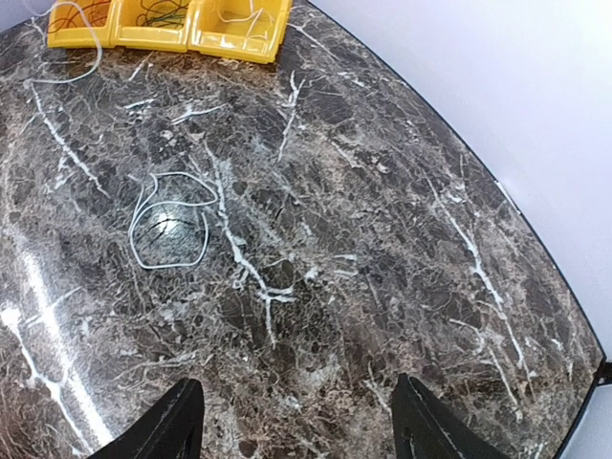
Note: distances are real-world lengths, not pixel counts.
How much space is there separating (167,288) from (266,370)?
0.370 ft

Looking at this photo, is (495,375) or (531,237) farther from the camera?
(531,237)

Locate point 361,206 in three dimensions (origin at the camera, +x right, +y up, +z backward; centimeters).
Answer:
(7.1, 2.7, -35.4)

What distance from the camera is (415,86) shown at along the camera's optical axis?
0.501m

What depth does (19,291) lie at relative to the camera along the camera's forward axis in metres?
0.236

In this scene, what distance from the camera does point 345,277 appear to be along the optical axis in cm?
31.4

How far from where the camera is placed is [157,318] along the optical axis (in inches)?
10.28

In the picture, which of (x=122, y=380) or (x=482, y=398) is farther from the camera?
(x=482, y=398)

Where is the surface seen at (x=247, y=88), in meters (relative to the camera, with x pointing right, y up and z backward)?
(-0.066, 0.186, -0.400)

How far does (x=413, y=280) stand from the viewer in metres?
0.328

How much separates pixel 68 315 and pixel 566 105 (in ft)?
2.020

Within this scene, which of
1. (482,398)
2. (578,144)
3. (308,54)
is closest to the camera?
(482,398)

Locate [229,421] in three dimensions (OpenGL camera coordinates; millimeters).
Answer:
(-56, -158, -237)

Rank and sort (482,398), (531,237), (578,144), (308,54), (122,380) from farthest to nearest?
(308,54)
(531,237)
(578,144)
(482,398)
(122,380)

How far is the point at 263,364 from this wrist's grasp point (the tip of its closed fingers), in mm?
184

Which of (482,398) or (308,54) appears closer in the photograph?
(482,398)

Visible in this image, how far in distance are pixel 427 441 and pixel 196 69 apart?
466 mm

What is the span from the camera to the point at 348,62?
0.470 metres

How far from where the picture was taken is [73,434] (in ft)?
0.649

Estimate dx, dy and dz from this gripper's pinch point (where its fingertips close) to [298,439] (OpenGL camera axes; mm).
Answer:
(1, -126, -147)

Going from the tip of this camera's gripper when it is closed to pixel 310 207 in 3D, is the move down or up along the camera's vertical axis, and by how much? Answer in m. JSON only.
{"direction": "up", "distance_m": 0.076}

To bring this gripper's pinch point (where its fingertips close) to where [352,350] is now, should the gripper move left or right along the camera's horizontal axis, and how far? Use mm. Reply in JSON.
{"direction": "right", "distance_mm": 50}

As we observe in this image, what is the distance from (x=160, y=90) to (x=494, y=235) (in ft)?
1.565

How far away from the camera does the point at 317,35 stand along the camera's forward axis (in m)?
0.491

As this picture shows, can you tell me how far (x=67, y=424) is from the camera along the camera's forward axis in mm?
201

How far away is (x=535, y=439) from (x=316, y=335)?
316 mm

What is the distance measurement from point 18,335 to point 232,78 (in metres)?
0.394
